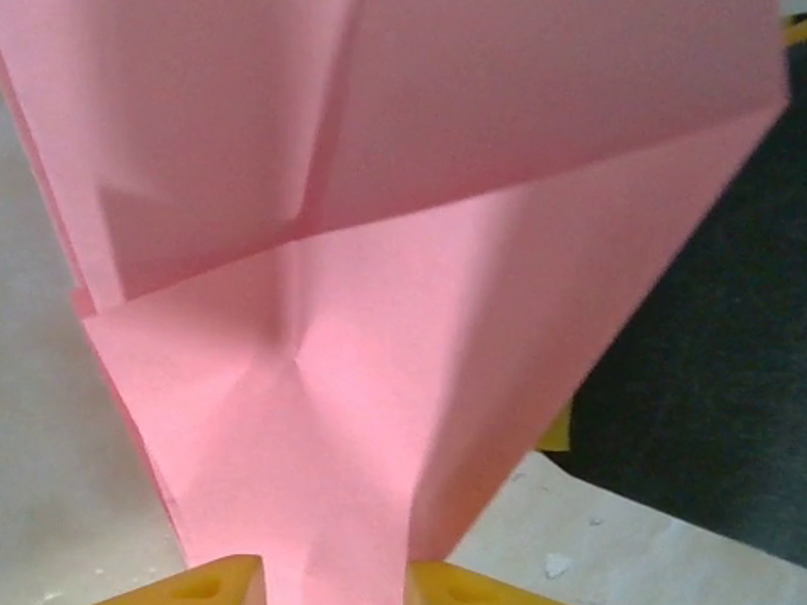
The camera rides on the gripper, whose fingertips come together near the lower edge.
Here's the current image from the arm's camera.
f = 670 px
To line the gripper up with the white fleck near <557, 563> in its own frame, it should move 5.5 centimeters to the right and 4.8 centimeters down.
